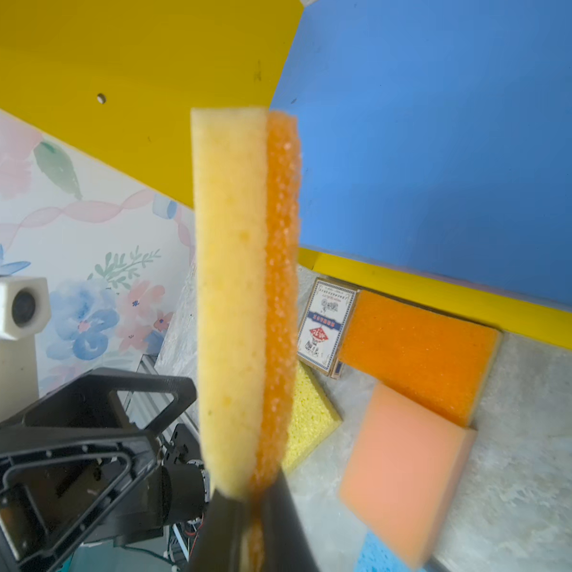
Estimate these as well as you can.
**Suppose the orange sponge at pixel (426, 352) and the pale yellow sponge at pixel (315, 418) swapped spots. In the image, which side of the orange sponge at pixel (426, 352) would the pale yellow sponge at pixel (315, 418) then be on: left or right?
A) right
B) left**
A) right

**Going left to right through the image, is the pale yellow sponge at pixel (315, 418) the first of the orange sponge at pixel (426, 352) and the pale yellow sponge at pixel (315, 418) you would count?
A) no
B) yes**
B) yes

